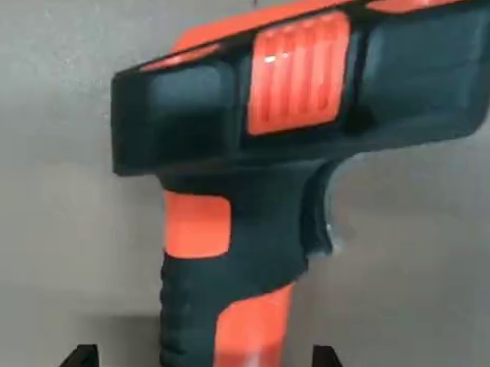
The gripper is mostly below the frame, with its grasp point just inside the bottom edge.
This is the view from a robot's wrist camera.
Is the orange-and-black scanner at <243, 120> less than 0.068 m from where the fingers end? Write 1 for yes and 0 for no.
0

